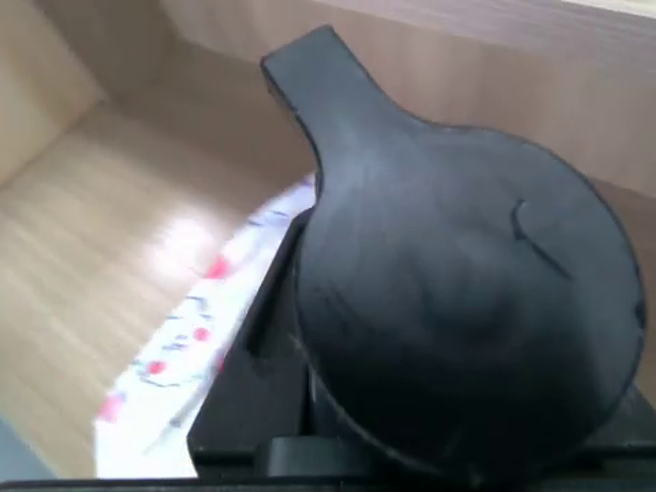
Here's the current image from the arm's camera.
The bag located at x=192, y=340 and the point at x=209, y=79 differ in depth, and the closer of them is the bag located at x=192, y=340.
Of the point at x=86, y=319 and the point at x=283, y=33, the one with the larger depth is the point at x=283, y=33.
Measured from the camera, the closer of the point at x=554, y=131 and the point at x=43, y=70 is the point at x=554, y=131.
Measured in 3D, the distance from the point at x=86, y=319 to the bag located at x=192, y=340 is 0.149 m.
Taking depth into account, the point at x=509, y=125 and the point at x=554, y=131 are 0.043 m apart.
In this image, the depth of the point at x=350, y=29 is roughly 0.458 m.
